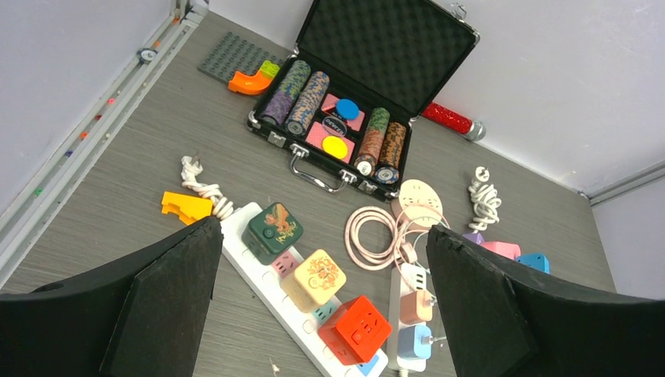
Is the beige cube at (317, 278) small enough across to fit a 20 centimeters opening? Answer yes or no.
Yes
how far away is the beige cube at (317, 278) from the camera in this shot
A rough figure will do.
42 centimeters or so.
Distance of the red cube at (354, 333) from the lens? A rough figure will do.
I'd estimate 41 centimeters.
